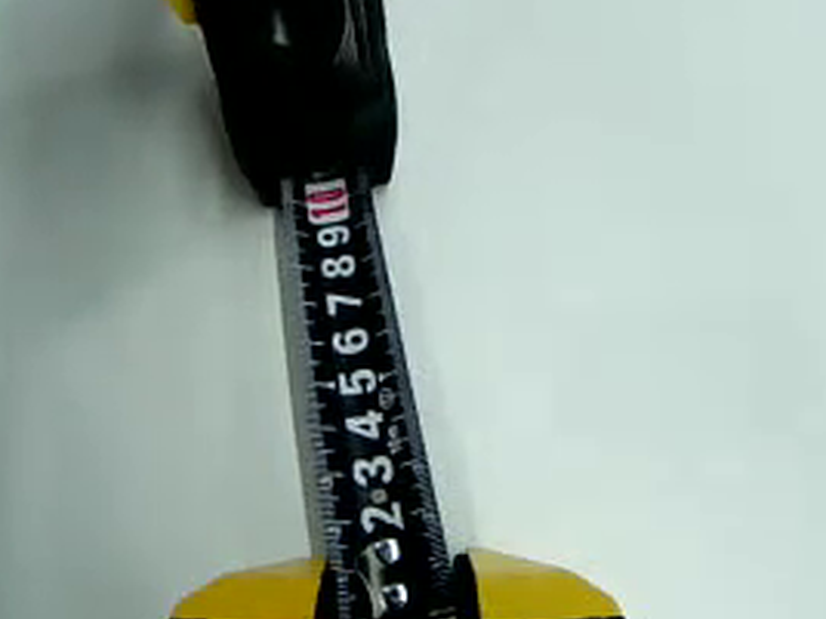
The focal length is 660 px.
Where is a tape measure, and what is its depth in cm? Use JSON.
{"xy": [377, 528], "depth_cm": 12.1}
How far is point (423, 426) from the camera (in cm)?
14.4
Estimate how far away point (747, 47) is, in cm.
21.0
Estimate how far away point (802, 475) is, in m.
0.127
